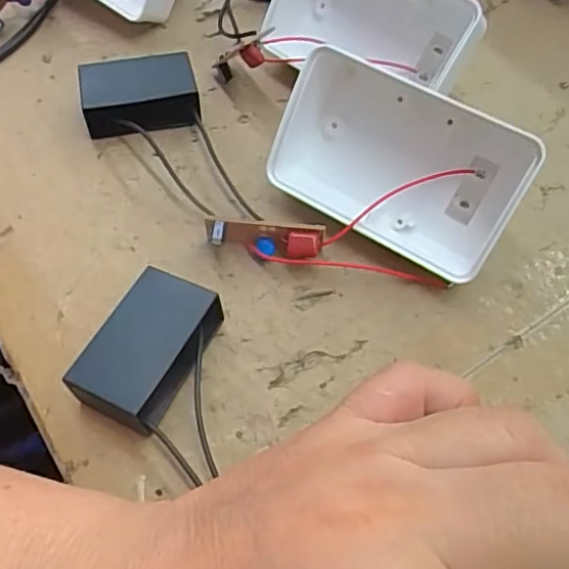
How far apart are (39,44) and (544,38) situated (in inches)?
10.12

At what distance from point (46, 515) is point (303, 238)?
0.124 meters

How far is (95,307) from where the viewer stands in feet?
0.700

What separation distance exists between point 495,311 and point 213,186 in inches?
4.85

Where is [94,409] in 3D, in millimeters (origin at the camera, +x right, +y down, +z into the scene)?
(-63, 41, 193)

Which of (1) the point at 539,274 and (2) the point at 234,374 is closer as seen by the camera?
(2) the point at 234,374

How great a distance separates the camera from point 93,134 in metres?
0.253

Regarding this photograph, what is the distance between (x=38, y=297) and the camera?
0.213m

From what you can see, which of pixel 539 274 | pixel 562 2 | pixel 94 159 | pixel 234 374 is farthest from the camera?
pixel 562 2

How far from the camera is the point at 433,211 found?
0.228 meters

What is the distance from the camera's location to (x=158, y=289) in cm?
19.7

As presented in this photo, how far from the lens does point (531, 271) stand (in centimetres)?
22.6

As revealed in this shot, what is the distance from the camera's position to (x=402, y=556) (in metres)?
0.098

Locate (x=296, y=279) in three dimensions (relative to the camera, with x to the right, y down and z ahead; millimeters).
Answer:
(4, -2, 222)

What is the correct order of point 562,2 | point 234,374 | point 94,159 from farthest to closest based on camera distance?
point 562,2 → point 94,159 → point 234,374

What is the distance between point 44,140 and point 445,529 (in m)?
0.228

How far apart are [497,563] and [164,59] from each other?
0.778 ft

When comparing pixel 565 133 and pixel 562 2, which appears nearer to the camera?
pixel 565 133

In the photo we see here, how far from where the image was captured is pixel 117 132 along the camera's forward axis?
255 mm

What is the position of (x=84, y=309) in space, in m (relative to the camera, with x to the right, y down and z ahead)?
(-0.073, 0.009, 0.212)

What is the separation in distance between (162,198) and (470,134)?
123 millimetres

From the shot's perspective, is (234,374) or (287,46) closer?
(234,374)

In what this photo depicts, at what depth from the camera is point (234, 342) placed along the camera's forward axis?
208mm
